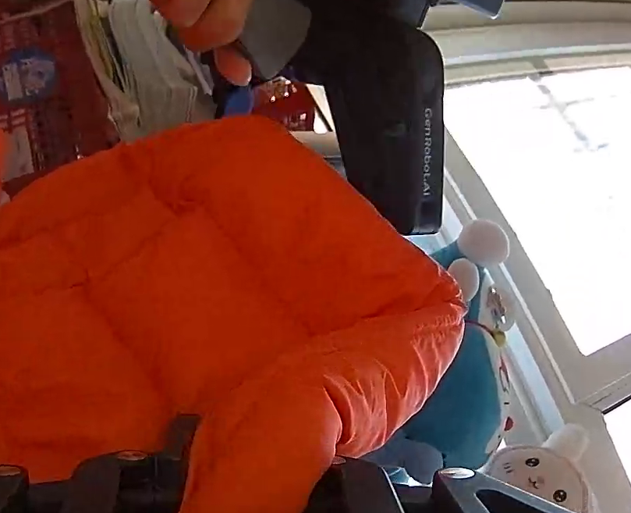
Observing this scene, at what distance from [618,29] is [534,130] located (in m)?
0.491

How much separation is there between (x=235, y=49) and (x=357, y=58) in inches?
1.72

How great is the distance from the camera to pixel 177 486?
93 millimetres

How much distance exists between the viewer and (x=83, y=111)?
0.554m

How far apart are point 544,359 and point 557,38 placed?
745mm

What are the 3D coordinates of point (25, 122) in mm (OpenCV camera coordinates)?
(-293, -143, 537)

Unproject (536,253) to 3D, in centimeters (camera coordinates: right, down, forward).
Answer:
(33.0, -0.8, 83.0)

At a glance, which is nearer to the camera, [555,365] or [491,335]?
[491,335]

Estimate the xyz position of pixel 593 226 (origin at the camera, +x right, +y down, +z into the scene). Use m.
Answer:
(0.472, -0.057, 0.908)

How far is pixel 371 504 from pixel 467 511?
0.047 feet

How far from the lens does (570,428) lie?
0.663 m

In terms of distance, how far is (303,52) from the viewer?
218mm

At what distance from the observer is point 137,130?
1.583 feet

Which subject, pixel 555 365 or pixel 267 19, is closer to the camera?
pixel 267 19

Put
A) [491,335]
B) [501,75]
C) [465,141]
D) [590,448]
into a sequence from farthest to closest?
1. [501,75]
2. [465,141]
3. [590,448]
4. [491,335]

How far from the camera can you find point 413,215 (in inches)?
8.27

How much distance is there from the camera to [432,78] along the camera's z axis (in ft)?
0.612

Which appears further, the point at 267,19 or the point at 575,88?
the point at 575,88

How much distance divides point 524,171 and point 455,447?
593 millimetres

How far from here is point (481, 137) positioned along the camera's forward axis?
0.984 metres

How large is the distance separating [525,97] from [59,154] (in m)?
0.888

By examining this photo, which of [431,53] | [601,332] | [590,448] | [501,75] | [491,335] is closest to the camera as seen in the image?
[431,53]

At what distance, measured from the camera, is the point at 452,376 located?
0.529 m
